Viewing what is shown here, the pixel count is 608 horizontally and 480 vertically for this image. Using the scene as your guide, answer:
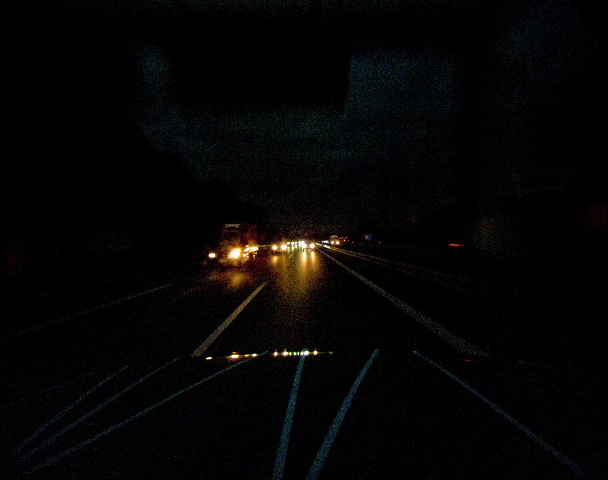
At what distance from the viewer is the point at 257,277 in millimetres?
10082

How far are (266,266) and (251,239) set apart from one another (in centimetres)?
337

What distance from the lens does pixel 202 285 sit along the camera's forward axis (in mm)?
8580

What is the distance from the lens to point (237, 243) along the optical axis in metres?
15.0

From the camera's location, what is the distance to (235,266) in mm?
14380

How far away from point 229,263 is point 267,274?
359 cm

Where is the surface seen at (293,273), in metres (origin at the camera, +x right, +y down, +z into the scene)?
(-0.54, 1.69, 10.71)

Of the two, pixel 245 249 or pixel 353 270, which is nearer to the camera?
pixel 353 270

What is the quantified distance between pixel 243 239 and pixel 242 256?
1.23 m

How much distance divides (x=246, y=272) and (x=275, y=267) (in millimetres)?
2146

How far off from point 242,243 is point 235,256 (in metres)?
1.16

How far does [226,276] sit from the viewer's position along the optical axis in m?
10.7

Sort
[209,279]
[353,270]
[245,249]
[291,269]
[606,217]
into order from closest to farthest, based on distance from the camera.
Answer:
1. [209,279]
2. [353,270]
3. [291,269]
4. [245,249]
5. [606,217]

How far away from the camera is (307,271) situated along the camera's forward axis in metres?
11.4

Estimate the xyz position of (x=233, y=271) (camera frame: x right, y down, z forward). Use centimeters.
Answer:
(-414, 182, 1263)

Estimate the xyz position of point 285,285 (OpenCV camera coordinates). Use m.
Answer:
(-0.71, 1.71, 8.04)

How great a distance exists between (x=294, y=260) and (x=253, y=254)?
3350 millimetres

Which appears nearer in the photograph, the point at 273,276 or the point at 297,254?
the point at 273,276

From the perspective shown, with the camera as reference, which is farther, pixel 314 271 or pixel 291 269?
pixel 291 269

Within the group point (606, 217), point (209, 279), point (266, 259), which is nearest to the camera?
point (209, 279)

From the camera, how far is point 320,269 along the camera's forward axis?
12.0 metres

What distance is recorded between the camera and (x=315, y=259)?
59.4 ft

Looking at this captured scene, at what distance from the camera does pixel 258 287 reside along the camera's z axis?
25.7 ft
